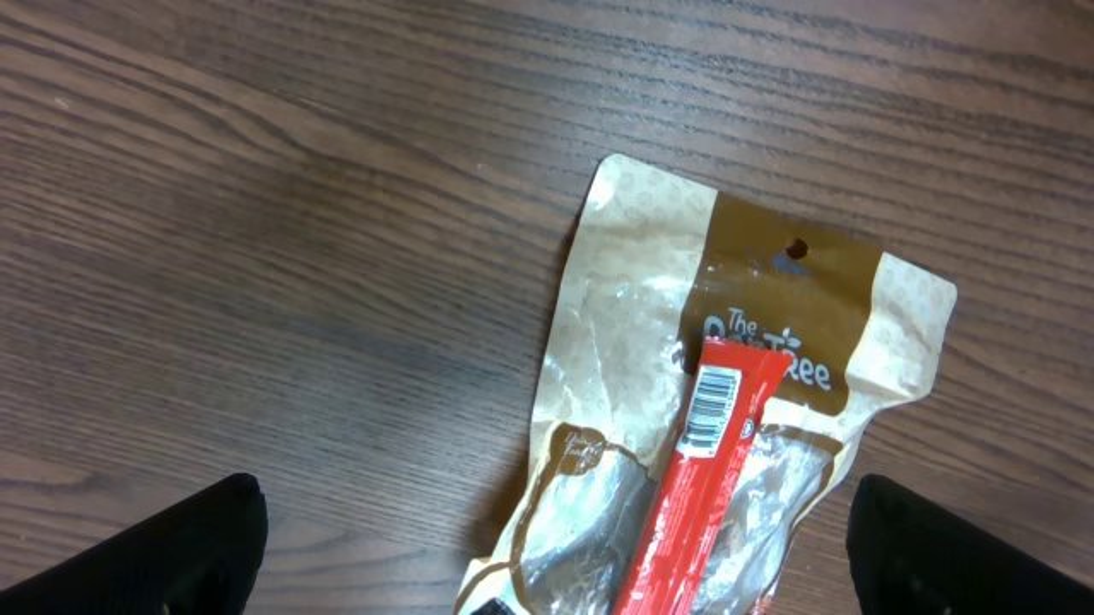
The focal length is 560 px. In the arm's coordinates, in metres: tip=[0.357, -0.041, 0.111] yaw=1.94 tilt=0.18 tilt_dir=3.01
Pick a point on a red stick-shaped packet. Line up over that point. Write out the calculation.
Red stick-shaped packet: pixel (742, 369)
Where the gripper would land: (520, 304)
Error right in the picture ~ 0.075 m
Error up in the picture ~ -0.015 m
Picture right, in the arm's axes = (cos(yaw), sin(yaw)) = (cos(1.94), sin(1.94)) = (-0.361, 0.933)
Picture up, in the arm's axes = (-sin(yaw), cos(yaw)) = (-0.933, -0.361)
Move = error right * picture right + error up * picture up = 0.075 * (-0.361, 0.933) + (-0.015) * (-0.933, -0.361) = (-0.013, 0.075) m
Target = tip + move = (0.357, -0.041) + (-0.013, 0.075) = (0.344, 0.034) m
Distance to move = sqrt((-0.013)**2 + 0.075**2) = 0.076 m
Lined up to begin with (within 0.02 m)? 0.076 >= 0.02, so no
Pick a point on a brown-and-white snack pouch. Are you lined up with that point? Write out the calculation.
Brown-and-white snack pouch: pixel (693, 263)
Where the gripper would land: (520, 304)
Error right in the picture ~ 0.061 m
Error up in the picture ~ 0.017 m
Picture right, in the arm's axes = (cos(yaw), sin(yaw)) = (cos(1.94), sin(1.94)) = (-0.361, 0.933)
Picture up, in the arm's axes = (-sin(yaw), cos(yaw)) = (-0.933, -0.361)
Move = error right * picture right + error up * picture up = 0.061 * (-0.361, 0.933) + 0.017 * (-0.933, -0.361) = (-0.038, 0.051) m
Target = tip + move = (0.357, -0.041) + (-0.038, 0.051) = (0.319, 0.010) m
Distance to move = sqrt((-0.038)**2 + 0.051**2) = 0.064 m
Lined up (within 0.02 m)? 0.064 >= 0.02, so no
